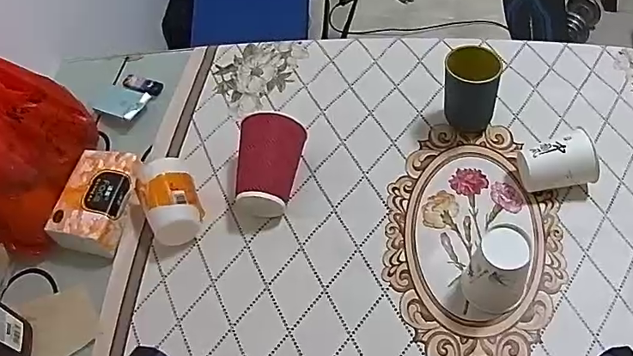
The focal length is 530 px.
Which half of the picture would contain the white cup at (555, 162), left or right, after a flip that keeps the left and right edges where they are?
right
If the photo were rotated 180 degrees, would the dark green cup at (473, 70) be to the left or right of the red cup at (269, 136)?
left
If the red cup at (269, 136) were pushed toward the left edge of the photo, would it get horizontally farther from the dark green cup at (473, 70)?
yes
